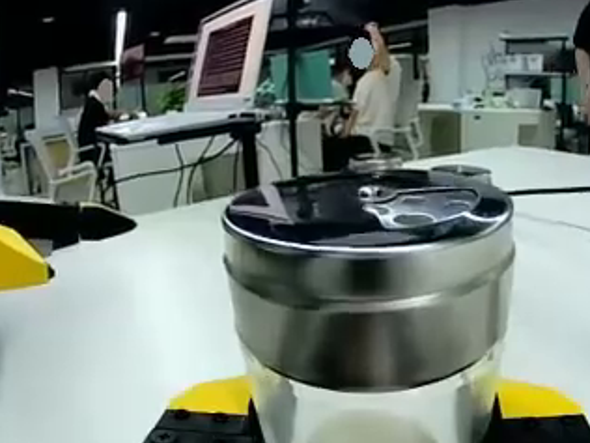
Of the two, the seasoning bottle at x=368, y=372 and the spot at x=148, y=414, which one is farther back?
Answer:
The spot at x=148, y=414.
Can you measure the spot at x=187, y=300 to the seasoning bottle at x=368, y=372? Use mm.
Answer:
261mm.
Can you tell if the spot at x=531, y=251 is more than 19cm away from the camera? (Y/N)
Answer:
Y.
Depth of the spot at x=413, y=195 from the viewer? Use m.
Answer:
0.071m.
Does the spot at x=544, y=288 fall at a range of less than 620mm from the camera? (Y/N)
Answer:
Y.
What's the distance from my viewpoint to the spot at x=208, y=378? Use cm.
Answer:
20.5cm.
